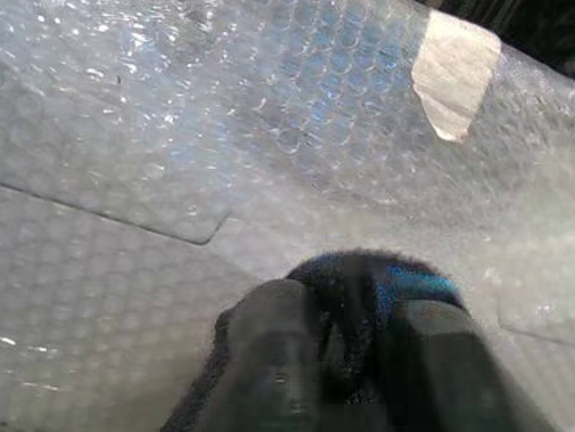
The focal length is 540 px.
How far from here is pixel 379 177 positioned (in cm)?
21.1

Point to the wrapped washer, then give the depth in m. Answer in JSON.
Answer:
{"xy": [210, 110], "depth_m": 0.192}

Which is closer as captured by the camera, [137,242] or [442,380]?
[442,380]

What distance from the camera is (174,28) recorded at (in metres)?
0.183

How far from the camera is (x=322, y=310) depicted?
0.092 m

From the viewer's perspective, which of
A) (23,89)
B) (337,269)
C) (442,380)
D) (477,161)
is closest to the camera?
(442,380)

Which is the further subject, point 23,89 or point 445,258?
point 445,258

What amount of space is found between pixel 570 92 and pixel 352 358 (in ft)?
0.588

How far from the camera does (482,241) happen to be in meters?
0.232

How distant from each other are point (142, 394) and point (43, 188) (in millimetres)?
93

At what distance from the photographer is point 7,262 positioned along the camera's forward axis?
0.194 meters

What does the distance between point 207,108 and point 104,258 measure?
0.217ft

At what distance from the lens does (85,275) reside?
0.654ft

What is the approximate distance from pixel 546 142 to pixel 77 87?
183mm

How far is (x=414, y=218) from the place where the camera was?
0.219 m

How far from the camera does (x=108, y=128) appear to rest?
0.186m

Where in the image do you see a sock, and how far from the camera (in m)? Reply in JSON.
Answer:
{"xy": [375, 285], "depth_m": 0.090}

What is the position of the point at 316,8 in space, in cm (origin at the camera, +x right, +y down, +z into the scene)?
(1.0, -7.1, 19.1)

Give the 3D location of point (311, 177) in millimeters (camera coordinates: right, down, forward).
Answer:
(9, -15, 205)
